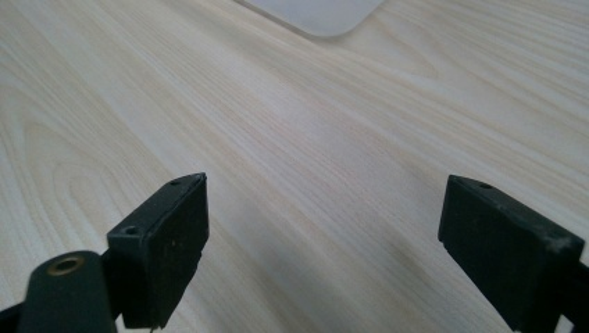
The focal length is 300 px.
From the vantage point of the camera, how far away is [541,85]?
15.2 centimetres

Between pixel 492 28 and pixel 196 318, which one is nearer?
pixel 196 318

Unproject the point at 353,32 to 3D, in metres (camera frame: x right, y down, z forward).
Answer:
(0.036, -0.080, 0.180)

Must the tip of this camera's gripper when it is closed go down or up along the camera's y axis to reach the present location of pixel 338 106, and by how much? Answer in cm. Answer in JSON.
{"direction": "up", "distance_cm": 3.7}

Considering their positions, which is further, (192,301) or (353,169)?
(353,169)

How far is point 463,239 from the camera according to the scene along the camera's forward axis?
3.26 inches

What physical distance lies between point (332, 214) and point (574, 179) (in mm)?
104

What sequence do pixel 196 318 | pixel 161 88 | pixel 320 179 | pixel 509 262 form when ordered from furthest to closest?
1. pixel 161 88
2. pixel 320 179
3. pixel 196 318
4. pixel 509 262

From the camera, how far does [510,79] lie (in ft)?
0.509

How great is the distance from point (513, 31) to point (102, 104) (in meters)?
0.236

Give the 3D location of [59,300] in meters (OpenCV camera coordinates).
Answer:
(-0.039, 0.022, 0.050)

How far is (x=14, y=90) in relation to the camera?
0.178m

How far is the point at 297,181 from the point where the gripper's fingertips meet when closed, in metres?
0.025

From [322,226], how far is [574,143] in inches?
4.75

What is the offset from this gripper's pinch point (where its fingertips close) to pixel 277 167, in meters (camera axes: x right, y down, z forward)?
(-0.017, -0.006, 0.028)

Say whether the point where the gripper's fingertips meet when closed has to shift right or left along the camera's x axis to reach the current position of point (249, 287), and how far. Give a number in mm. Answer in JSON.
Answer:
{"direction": "left", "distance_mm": 26}

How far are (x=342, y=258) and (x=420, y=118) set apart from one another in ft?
0.259

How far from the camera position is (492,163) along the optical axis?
134mm

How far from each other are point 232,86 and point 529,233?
145 mm

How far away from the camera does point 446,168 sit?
13.4 cm

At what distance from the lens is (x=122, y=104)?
0.544ft

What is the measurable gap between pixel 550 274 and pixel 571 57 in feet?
0.523

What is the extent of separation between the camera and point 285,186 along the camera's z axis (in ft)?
0.445

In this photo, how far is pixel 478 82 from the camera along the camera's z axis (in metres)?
0.156

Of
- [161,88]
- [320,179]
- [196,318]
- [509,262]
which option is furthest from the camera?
[161,88]

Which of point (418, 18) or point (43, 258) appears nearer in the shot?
point (43, 258)

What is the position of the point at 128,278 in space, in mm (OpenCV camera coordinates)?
(-34, 23, 61)
